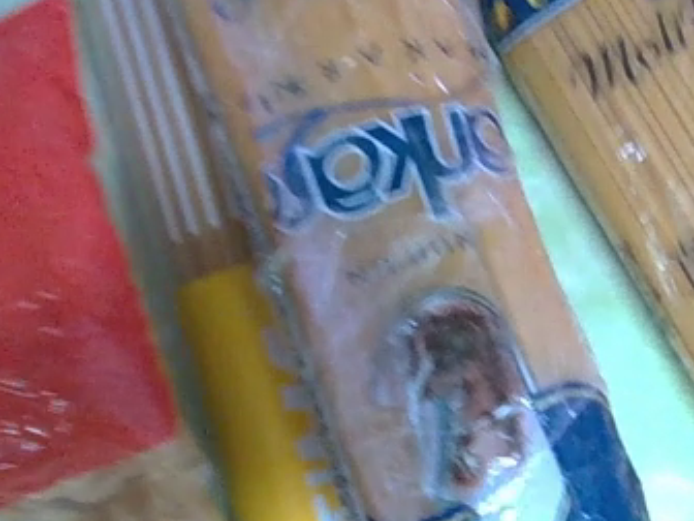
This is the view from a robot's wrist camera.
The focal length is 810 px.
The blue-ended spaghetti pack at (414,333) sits 6.6 inches from the camera.
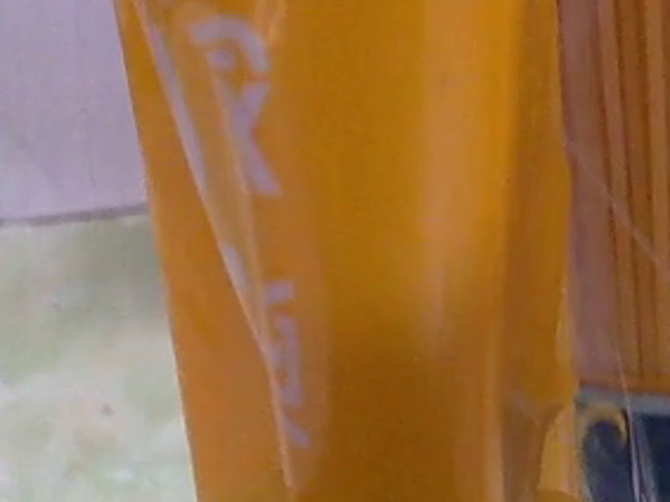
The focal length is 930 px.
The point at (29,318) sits 9.4 inches from the camera.
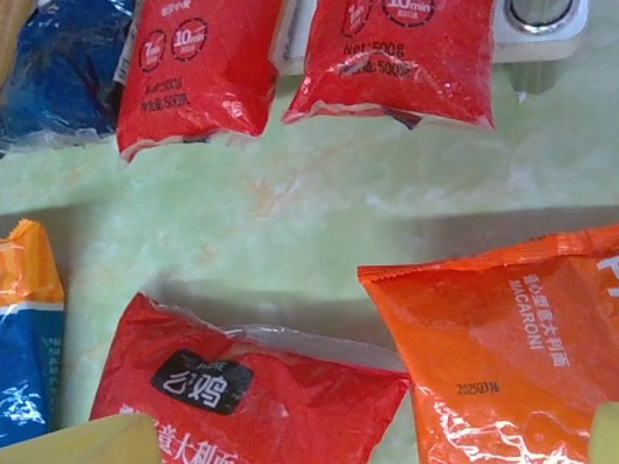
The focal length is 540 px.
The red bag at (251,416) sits 9.4 inches from the camera.
